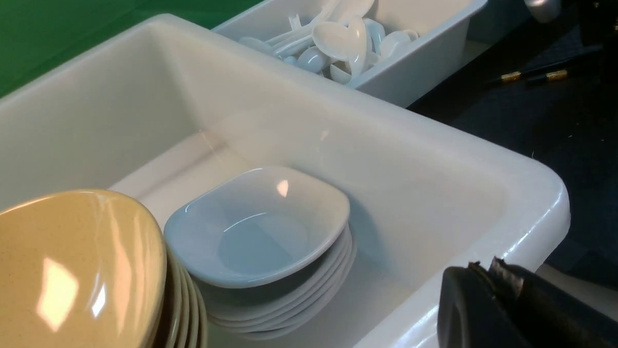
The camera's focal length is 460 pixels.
[INFO] more distant of the surface at (206, 262) / the surface at (431, 23): The surface at (431, 23).
[INFO] the surface at (605, 307) depth: 289 millimeters.
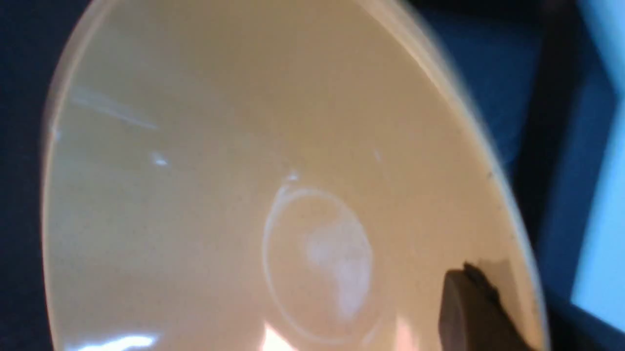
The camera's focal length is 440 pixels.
[INFO] the surface at (48, 56) depth: 245 millimeters.
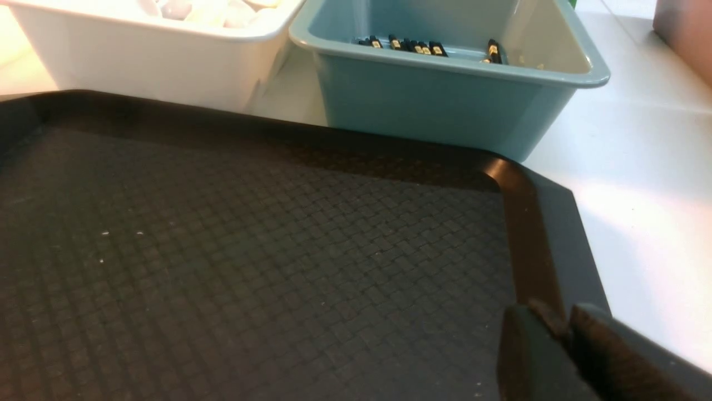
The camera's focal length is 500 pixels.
[INFO] the surface at (459, 374) depth: 250 millimeters.
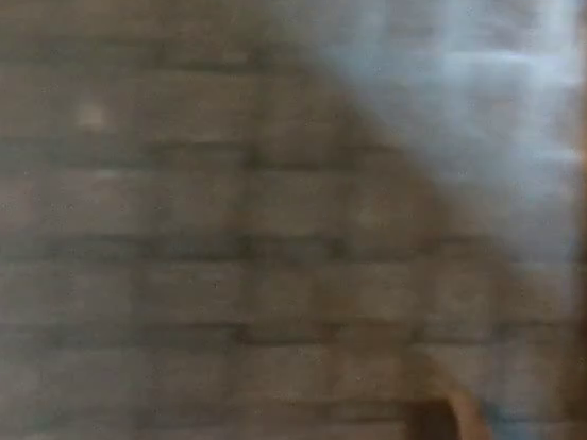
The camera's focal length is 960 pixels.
[INFO] the surface at (39, 92) depth: 97 millimeters.
